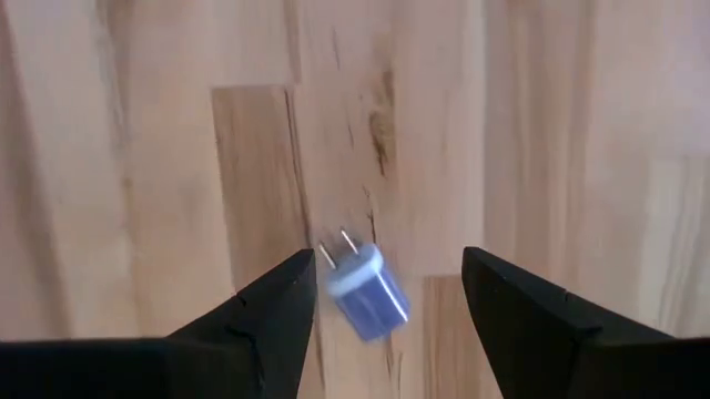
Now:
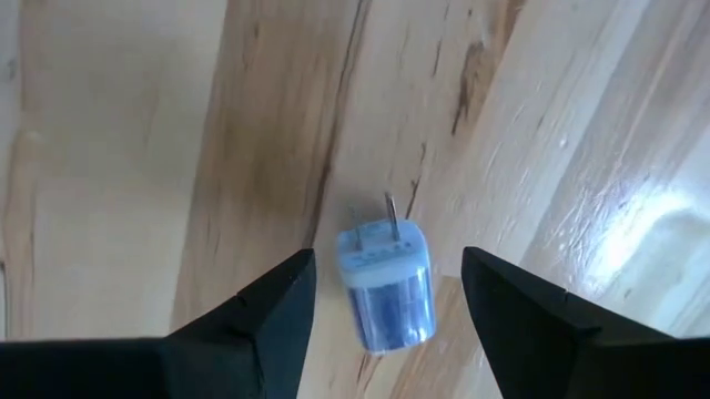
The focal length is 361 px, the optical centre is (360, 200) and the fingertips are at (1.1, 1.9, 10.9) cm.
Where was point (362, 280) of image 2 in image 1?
[341, 289]
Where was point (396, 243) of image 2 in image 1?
[357, 256]
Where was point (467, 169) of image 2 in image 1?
[405, 197]
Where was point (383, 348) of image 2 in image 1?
[371, 336]
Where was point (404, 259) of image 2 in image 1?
[362, 268]
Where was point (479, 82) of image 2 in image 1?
[386, 135]
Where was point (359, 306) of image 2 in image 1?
[345, 309]
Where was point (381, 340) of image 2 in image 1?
[367, 330]
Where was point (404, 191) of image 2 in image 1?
[364, 223]
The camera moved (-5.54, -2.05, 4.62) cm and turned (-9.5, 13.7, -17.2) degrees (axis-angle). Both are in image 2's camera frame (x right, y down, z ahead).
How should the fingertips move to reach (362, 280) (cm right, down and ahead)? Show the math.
Same point in image 1: (341, 289)
Lens distortion: small
Without the rotation = (341, 289) rotated by (9.5, -13.7, 17.2) degrees = (237, 208)
Parallax in x = 237 - 362 = -125 px
Pixels from centre = 237 - 360 = -123 px
Depth = (focal length * move right - pixels from centre * move ahead) / parallax = (361 * (-5.54) - (-123) * 4.62) / (-125) = (-1999.94 - (-568.26)) / (-125) = -1431.68 / (-125) = 11.5 cm
Right of the camera = (x - centre x) * depth / focal length = (362 - 360) * 11.5 / 361 = 0.1 cm
Down from the camera = (y - centre y) * depth / focal length = (280 - 200) * 11.5 / 361 = 2.5 cm
Offset = (right, down, depth) - fingertips = (0.1, 2.5, 11.5) - (1.1, 1.9, 10.9) = (-1.0, 0.6, 0.6) cm
Is that point where the fingertips would close? yes
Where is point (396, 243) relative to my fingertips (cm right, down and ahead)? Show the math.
Same point in image 1: (357, 256)
Lens distortion: small
Without the rotation = (357, 256) rotated by (9.5, -13.7, 17.2) degrees = (262, 181)
Parallax in x = 262 - 396 = -134 px
Pixels from centre = 262 - 360 = -98 px
Depth = (focal length * move right - pixels from centre * move ahead) / parallax = (361 * (-5.54) - (-98) * 4.62) / (-134) = (-1999.94 - (-452.76)) / (-134) = -1547.18 / (-134) = 11.5 cm
Right of the camera = (x - centre x) * depth / focal length = (396 - 360) * 11.5 / 361 = 1.1 cm
Down from the camera = (y - centre y) * depth / focal length = (243 - 200) * 11.5 / 361 = 1.4 cm
Offset = (right, down, depth) - fingertips = (1.1, 1.4, 11.5) - (1.1, 1.9, 10.9) = (0.0, -0.5, 0.6) cm
Is that point where the fingertips would close? maybe
